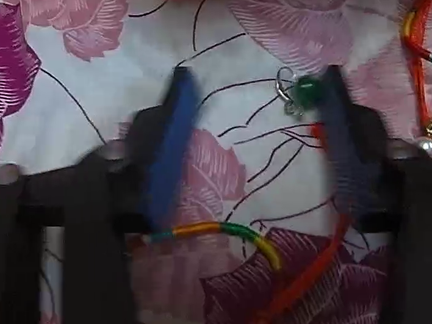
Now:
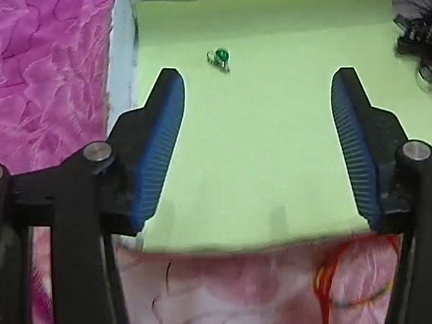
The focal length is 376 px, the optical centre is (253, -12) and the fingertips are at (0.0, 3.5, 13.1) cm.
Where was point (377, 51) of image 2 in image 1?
out of view
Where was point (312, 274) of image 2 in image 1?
[399, 22]
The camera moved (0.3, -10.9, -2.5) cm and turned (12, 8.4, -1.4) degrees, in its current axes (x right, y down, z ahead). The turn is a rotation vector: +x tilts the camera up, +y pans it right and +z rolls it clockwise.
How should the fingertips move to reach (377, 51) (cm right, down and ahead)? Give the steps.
Match in image 1: out of view, so can't triangulate
Depth by eye ≈ 25.6 cm
Right of the camera ≈ 8.8 cm
Down from the camera ≈ 4.5 cm
Offset = (right, down, depth) − fingertips = (8.8, 4.5, 25.6) − (0.0, 3.5, 13.1) = (8.8, 1.0, 12.5) cm
Would the fingertips close on that exact spot? no
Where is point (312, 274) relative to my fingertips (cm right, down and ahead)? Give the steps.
Match in image 1: (399, 22)
Lens distortion: too large to triangulate
Depth by eye ≈ 14.7 cm
Right of the camera ≈ 3.0 cm
Down from the camera ≈ 14.4 cm
Offset = (right, down, depth) − fingertips = (3.0, 14.4, 14.7) − (0.0, 3.5, 13.1) = (3.0, 10.9, 1.6) cm
Would the fingertips close on that exact spot? no
